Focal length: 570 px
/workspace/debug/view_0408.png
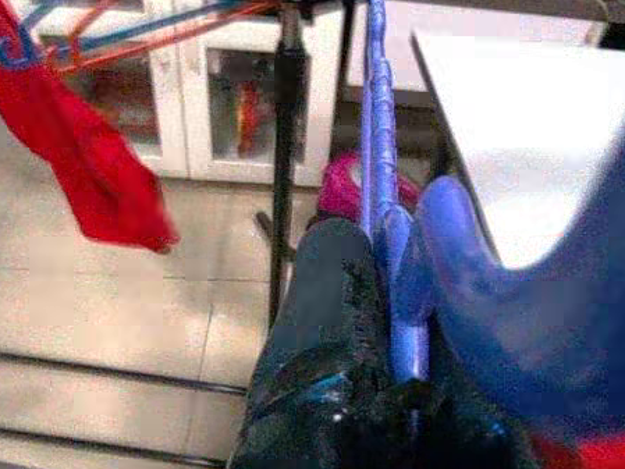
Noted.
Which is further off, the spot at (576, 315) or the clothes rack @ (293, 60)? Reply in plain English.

I'd go with the clothes rack @ (293, 60).

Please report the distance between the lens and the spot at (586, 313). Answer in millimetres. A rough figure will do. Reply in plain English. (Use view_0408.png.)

The spot at (586, 313) sits about 67 mm away.

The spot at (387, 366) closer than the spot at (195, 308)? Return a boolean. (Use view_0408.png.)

True

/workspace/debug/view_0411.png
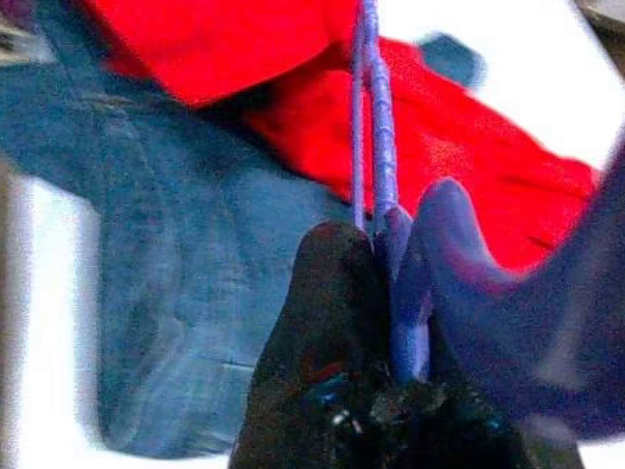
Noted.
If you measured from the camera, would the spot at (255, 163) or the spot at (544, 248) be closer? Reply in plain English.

The spot at (255, 163) sits closer.

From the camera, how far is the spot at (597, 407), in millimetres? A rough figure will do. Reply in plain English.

67 mm or so.

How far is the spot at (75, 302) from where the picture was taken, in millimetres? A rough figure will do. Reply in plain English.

I'd say 250 mm.

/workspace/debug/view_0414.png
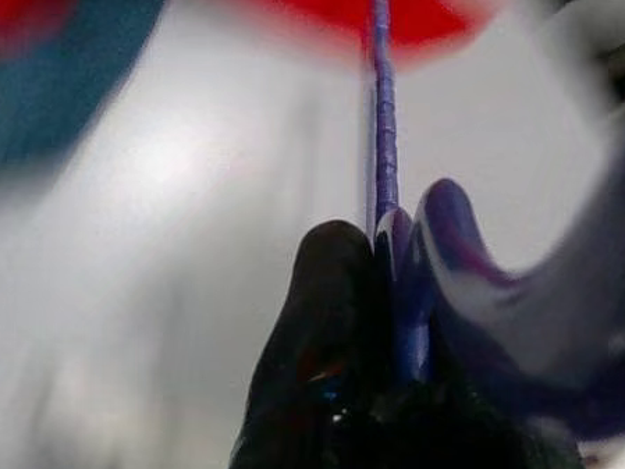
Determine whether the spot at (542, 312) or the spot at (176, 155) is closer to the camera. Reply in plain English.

The spot at (542, 312), by the look of it.

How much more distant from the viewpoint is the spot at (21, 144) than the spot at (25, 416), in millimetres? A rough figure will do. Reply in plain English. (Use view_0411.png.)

Just about 54 mm.

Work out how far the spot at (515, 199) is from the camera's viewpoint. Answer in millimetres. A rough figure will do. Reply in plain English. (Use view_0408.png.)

About 439 mm from the camera.

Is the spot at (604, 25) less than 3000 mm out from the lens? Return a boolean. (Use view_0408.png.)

True

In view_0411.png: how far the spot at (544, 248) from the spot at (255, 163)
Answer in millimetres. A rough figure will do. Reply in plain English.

Estimated: 229 mm.

